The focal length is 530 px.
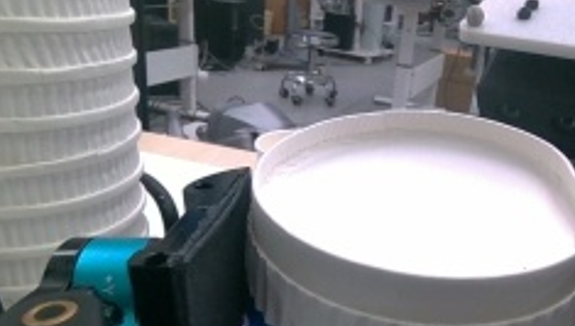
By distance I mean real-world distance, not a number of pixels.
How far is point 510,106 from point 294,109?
3105 millimetres

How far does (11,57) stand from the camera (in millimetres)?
164

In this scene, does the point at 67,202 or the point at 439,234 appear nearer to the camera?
the point at 439,234

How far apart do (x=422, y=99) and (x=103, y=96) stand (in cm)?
320.8

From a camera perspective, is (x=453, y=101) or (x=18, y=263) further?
(x=453, y=101)

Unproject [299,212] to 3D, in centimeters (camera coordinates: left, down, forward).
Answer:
(-0.2, 0.8, 8.6)

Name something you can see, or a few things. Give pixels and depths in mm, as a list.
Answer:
- cup (422, 214): 86 mm

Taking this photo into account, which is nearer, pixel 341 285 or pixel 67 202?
pixel 341 285

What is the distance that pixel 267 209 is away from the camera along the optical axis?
82mm

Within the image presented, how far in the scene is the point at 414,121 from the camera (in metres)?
0.122

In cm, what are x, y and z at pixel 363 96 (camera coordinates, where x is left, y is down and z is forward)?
(-53.2, -45.2, 364.9)

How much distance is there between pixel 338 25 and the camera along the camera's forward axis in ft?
14.660

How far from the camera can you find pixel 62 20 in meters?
0.168

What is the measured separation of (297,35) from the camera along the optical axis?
166.77 inches

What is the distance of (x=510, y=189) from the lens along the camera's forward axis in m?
0.093

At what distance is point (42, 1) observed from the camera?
0.538 ft

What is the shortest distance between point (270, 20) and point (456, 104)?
1832 millimetres

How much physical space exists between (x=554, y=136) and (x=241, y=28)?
13.277ft
